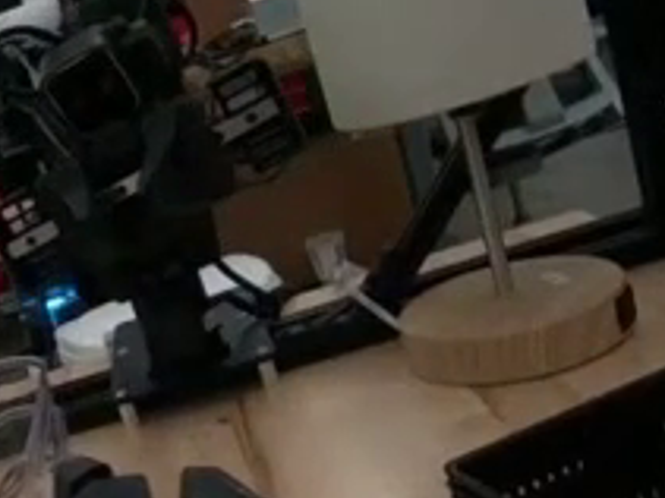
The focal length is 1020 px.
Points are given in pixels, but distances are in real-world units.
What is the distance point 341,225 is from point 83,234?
1.657 meters

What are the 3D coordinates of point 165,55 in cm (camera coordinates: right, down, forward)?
(-9.4, -10.8, 57.6)

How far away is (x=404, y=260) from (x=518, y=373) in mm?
159

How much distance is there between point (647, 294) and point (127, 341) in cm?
36.8

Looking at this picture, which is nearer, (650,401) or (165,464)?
(650,401)

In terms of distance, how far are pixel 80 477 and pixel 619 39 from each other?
1.568 feet

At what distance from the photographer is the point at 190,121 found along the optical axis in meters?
0.555

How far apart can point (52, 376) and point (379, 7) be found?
0.416 meters

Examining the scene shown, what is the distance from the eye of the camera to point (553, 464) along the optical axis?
46.0 cm

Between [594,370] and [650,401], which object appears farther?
[594,370]

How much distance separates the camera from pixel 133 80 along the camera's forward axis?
570 millimetres

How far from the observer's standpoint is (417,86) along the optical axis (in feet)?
2.024

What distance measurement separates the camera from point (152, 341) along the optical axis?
748mm

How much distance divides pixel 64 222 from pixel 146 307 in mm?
178

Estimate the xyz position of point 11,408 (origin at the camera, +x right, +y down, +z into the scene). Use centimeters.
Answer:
(-25.1, 12.4, 76.9)

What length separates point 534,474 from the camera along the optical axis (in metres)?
0.456

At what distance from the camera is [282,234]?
2212 millimetres

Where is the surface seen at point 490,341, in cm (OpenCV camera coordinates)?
(9.0, 5.7, 65.1)

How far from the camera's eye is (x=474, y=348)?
0.655m

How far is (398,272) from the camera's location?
0.782m
